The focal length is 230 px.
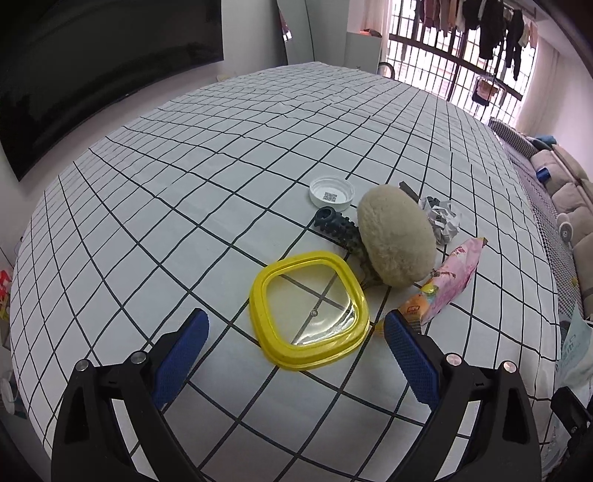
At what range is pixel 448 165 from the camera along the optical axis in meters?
0.27

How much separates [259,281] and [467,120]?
812 millimetres

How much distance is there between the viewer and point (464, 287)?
0.455ft

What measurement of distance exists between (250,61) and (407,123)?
1690 mm

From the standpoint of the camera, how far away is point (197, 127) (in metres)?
0.30

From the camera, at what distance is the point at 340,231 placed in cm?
16.7

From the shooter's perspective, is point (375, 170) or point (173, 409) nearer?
point (173, 409)

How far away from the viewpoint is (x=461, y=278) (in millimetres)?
128

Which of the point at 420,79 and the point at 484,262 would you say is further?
the point at 420,79

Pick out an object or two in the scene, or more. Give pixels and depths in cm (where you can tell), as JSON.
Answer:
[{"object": "white cap", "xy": [330, 191], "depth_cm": 20.7}, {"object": "yellow-rimmed clear lid", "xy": [309, 309]}, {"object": "cloth", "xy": [185, 185], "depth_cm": 21.2}, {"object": "pink wrapper", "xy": [445, 285], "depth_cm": 11.5}]

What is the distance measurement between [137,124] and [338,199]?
472 millimetres

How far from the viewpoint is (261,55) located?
4.485 feet

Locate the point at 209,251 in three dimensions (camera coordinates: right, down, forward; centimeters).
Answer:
(-6.6, 0.3, 16.5)

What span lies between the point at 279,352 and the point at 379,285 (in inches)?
3.34

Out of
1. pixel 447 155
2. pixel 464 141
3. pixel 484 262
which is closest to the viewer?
pixel 484 262

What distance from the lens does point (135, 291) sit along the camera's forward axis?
0.14 meters

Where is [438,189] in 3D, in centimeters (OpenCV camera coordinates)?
(17.0, -7.0, 22.9)

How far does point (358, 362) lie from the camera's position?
0.401ft
